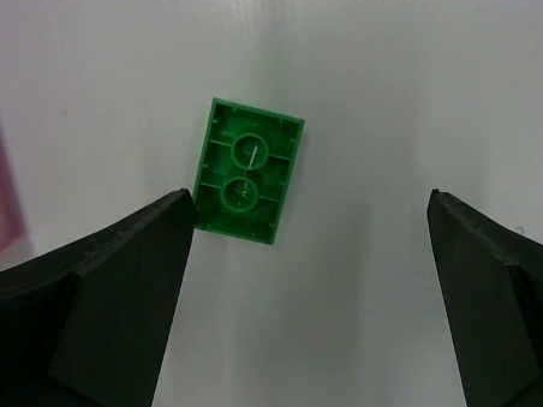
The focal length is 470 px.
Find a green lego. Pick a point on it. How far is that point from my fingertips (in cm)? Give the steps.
Where the fingertips would meet: pixel (310, 205), depth ≈ 14.9 cm
Green lego: pixel (250, 143), depth ≈ 16.4 cm
Forward = object depth - fingertip depth = 16.4 - 14.9 = 1.5 cm
Right of the fingertips ≈ -2.1 cm
Down from the fingertips ≈ -2.0 cm
Total distance = sqrt(forward^2 + right^2 + down^2) = sqrt(1.5^2 + (-2.1)^2 + (-2.0)^2) = 3.3 cm
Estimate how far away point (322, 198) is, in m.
0.190
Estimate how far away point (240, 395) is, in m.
0.210
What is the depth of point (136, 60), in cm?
17.2
